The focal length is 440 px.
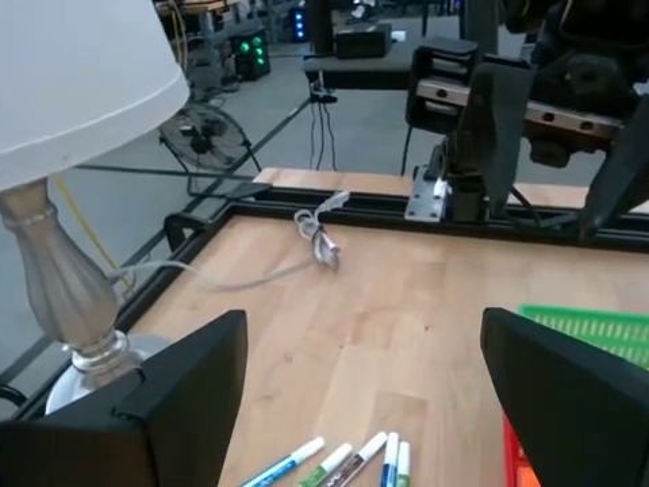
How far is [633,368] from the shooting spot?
0.235ft

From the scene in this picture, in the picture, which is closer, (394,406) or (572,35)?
(572,35)

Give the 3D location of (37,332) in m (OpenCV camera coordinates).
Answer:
(-1.213, 0.374, 1.815)

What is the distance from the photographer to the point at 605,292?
0.501m

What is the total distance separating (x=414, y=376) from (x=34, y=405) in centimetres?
36.6

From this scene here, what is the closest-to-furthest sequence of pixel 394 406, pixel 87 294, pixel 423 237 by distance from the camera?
pixel 87 294
pixel 394 406
pixel 423 237

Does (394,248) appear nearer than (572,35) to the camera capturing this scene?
No

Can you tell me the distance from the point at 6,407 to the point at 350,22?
1.475 metres

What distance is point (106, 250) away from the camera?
2297mm

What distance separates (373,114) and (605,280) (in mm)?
3194

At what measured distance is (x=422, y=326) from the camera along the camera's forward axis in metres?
0.481

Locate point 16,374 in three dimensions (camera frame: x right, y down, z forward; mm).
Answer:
(-1159, 492, 1615)

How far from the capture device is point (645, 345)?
39.9 centimetres

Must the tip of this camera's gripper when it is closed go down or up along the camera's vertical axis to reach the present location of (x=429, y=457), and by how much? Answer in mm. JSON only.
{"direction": "down", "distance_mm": 156}

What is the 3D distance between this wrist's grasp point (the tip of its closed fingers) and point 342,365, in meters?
0.350

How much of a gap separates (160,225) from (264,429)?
7.476 ft

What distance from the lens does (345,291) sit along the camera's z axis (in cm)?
54.1

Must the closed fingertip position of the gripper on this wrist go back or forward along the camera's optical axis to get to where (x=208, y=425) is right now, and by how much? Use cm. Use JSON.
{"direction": "back", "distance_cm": 2.9}

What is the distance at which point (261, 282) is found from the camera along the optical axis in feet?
1.862

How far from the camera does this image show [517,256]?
57.0 centimetres

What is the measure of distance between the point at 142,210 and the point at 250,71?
2915mm

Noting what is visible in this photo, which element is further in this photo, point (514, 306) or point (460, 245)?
point (460, 245)

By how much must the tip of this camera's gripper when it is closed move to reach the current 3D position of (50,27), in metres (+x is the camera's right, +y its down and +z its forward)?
(-0.127, -0.113, 0.077)

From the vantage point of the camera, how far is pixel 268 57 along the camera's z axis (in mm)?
5323

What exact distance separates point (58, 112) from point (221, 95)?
4626mm

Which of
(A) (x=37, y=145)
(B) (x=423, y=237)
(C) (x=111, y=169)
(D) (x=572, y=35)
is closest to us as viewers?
(A) (x=37, y=145)

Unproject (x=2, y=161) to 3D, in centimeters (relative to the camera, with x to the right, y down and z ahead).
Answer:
(-13.5, -3.4, 18.0)
